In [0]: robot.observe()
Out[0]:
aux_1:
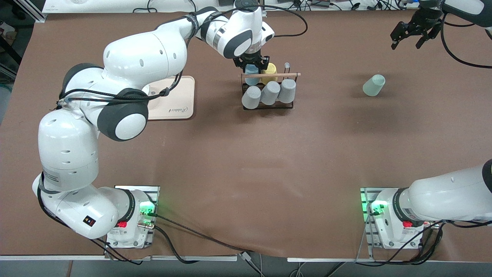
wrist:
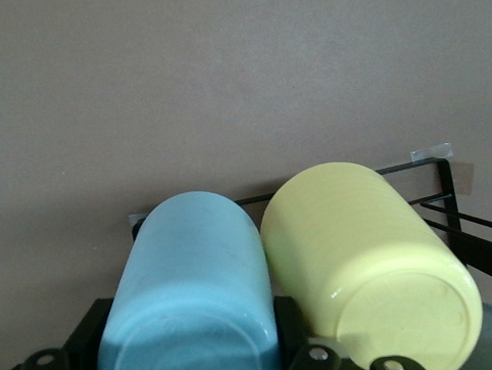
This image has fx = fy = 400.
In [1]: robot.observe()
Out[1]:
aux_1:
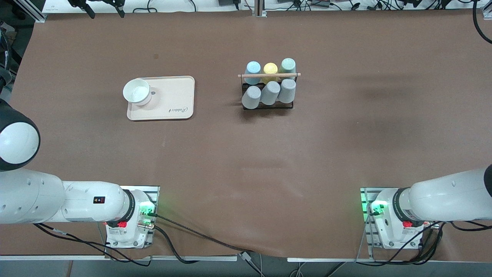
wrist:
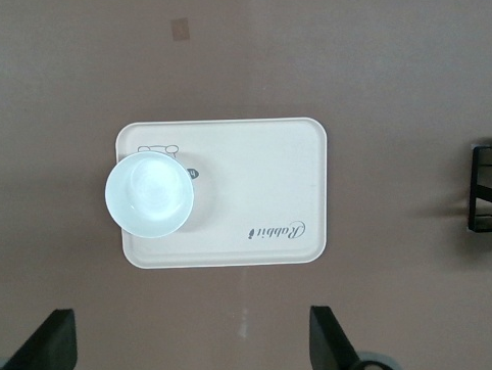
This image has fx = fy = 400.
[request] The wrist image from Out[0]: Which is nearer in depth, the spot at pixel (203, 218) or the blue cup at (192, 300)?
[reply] The blue cup at (192, 300)
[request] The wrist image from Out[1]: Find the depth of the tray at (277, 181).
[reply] Roughly 59.2 centimeters
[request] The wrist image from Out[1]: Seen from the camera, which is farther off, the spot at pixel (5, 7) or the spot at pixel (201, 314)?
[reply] The spot at pixel (201, 314)
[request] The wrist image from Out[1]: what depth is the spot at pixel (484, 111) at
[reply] Roughly 59.9 centimeters
